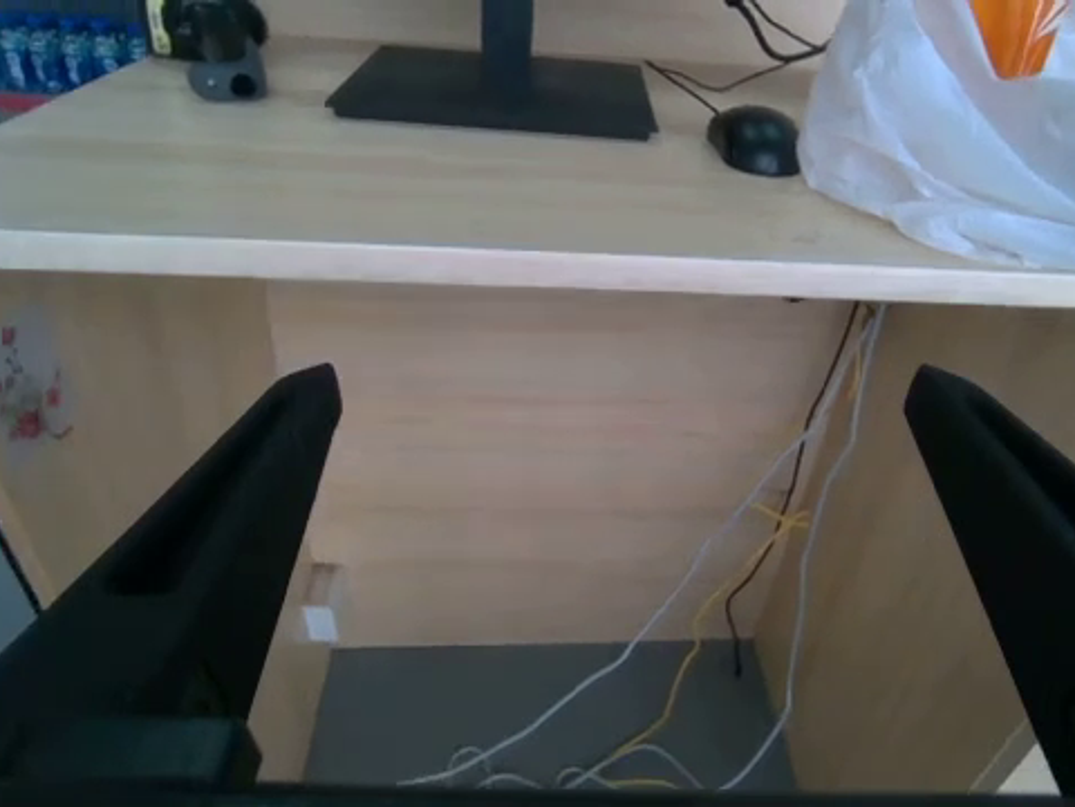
From the camera's angle, does the black mouse at (751, 133) head right if it's pushed at the bottle at (45, 63)?
no

Which side of the black mouse at (751, 133) would I tap, left or right as seen in the image, to move it closer to the bottle at (45, 63)?
right

